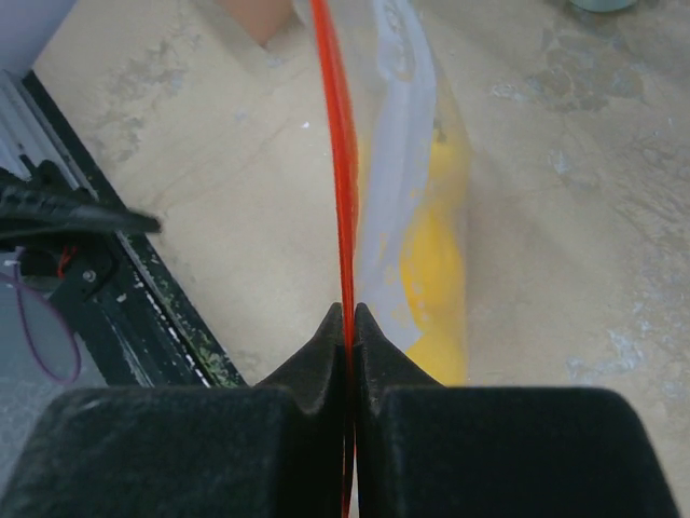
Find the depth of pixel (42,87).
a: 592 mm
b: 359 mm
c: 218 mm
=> a: 592 mm
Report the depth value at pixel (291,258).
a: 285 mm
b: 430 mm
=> b: 430 mm
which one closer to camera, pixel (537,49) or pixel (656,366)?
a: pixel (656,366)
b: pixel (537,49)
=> a: pixel (656,366)
